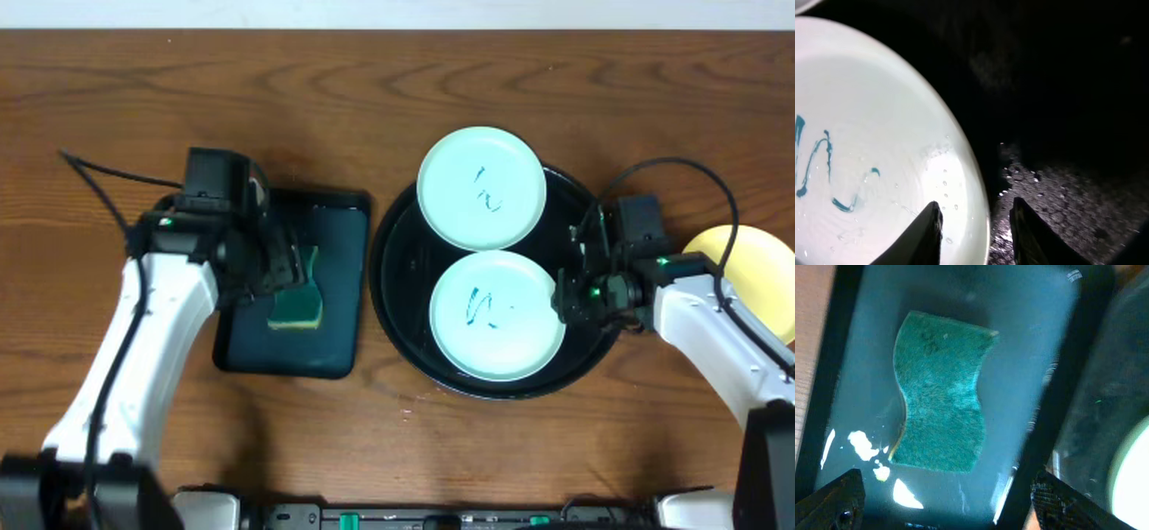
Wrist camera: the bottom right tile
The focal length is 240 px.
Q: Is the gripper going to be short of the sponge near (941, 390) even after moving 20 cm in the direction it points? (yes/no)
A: No.
